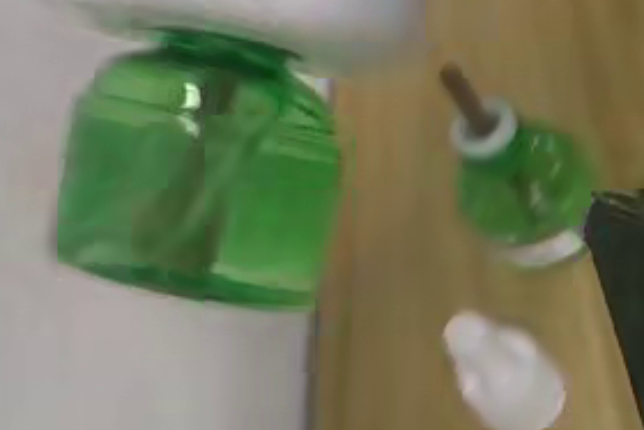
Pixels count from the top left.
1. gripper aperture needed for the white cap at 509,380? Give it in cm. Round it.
around 3 cm
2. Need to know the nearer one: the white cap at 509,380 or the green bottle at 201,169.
the green bottle
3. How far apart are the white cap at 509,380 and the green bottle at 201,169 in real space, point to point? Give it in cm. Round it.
around 19 cm
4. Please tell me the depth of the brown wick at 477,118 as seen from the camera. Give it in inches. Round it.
around 12 in
